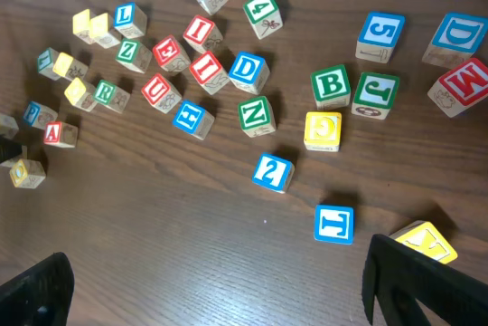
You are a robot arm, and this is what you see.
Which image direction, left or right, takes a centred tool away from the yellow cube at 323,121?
Left.
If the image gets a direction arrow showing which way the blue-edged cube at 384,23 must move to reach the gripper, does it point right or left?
Left.
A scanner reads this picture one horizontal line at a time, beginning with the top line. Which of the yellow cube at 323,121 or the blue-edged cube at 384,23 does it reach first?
The blue-edged cube.
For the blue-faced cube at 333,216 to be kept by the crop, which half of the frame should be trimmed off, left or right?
Left.
